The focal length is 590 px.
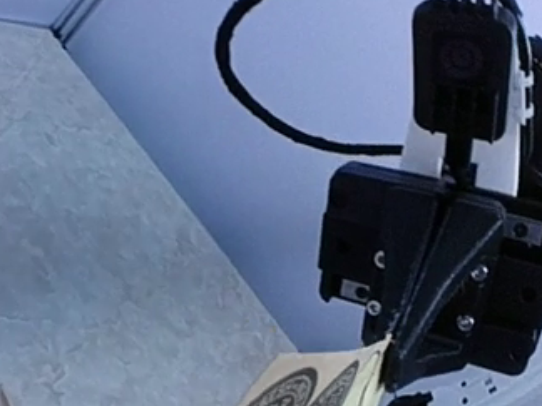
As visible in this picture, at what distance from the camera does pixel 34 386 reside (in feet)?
1.328

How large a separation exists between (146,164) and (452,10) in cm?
65.1

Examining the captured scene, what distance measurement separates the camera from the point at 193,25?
2.805 ft

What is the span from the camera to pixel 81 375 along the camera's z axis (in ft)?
1.477

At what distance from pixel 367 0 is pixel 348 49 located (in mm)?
72

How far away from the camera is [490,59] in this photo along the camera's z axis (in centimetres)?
18.6

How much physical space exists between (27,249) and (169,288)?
0.592 feet

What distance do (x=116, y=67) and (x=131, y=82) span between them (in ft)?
0.128

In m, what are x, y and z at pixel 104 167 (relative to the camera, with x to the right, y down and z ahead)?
(-0.202, -0.044, 0.702)

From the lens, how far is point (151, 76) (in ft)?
2.917

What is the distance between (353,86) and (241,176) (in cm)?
20.7

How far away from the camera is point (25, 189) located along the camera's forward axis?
0.556 meters

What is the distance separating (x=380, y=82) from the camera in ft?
2.527

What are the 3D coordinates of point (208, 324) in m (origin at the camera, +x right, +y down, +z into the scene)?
(-0.068, 0.135, 0.643)

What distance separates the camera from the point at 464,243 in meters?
0.193

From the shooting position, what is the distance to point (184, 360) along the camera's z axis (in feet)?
1.871

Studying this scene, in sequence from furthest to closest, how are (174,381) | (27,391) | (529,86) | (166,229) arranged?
(166,229) → (174,381) → (27,391) → (529,86)

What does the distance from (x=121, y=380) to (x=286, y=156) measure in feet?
1.427

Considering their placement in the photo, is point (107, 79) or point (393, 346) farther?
point (107, 79)

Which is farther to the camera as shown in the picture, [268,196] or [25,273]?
[268,196]

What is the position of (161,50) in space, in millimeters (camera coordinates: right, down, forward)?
(-162, -235, 877)

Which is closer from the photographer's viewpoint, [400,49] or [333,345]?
[400,49]

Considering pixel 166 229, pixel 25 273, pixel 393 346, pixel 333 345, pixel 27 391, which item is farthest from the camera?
pixel 333 345
